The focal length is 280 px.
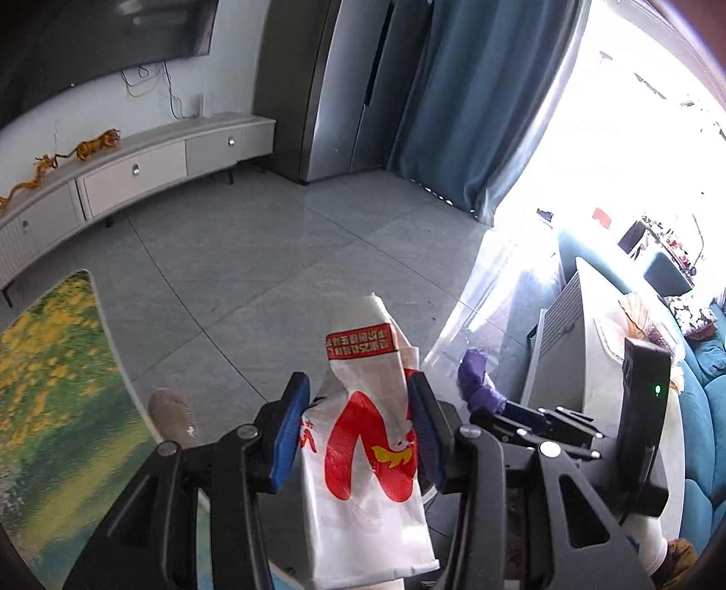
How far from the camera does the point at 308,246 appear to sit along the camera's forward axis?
1.14 meters

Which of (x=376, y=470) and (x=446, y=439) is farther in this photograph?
(x=376, y=470)

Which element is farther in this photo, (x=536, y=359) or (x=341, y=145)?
(x=341, y=145)

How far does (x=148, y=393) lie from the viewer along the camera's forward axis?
0.57m

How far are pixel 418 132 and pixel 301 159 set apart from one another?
88.1cm

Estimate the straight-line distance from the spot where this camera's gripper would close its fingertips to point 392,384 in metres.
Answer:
0.02

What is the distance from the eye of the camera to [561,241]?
1275 millimetres

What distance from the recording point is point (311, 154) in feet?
4.57

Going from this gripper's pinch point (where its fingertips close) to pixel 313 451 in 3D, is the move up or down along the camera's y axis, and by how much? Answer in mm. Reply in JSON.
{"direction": "down", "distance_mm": 21}

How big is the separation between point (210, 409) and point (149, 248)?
0.80 m

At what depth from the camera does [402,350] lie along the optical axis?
4.76 inches

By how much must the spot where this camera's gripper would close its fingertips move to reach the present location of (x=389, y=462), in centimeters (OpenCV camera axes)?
(1.2, 2.9, -3.0)

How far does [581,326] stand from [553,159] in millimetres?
1563

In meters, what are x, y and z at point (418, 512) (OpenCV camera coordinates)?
(0.024, 0.083, 0.088)

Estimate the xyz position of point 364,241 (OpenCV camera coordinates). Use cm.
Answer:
(2.4, -29.5, 125.8)

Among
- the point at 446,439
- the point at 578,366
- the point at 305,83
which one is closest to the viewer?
the point at 446,439

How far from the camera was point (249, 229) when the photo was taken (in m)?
1.15

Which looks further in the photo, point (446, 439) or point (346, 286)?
point (346, 286)

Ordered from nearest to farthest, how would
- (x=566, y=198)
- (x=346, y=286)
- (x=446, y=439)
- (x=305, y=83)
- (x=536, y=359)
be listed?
(x=446, y=439)
(x=536, y=359)
(x=346, y=286)
(x=305, y=83)
(x=566, y=198)

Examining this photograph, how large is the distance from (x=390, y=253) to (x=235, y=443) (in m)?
1.21

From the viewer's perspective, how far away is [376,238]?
129.4 centimetres

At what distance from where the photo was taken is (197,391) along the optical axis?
2.033 ft

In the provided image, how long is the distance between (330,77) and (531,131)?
121.2 cm

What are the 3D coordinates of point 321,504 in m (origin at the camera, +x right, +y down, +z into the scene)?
(-0.014, 0.073, 0.083)

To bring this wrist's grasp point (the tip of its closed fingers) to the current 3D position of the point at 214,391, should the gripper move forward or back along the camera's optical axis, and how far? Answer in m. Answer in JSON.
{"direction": "forward", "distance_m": 0.506}

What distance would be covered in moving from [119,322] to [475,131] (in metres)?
2.14

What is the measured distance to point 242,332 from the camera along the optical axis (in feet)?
2.56
